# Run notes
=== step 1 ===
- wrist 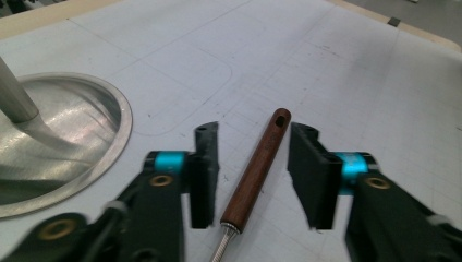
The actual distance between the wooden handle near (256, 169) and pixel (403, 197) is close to 127 millimetres.
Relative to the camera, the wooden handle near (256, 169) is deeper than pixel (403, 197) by 124 millimetres.
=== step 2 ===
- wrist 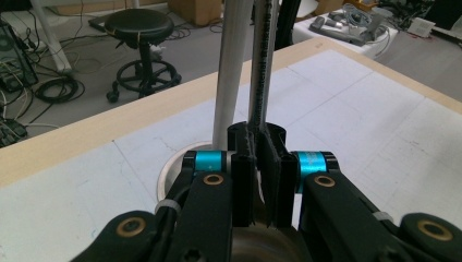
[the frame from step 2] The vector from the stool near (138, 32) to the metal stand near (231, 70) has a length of 1026 millimetres.
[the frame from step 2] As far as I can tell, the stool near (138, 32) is 1039 millimetres from the camera.
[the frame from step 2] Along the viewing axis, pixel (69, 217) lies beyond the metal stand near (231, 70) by 79 millimetres.
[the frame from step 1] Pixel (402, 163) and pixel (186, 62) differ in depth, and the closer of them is pixel (402, 163).
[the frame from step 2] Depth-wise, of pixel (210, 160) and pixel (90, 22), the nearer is pixel (210, 160).
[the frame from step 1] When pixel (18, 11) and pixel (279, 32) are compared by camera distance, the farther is pixel (18, 11).
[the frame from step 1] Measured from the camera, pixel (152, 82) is 254 millimetres away.
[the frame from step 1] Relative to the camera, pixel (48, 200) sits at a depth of 161 millimetres.
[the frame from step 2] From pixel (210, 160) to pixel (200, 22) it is 2428 millimetres.
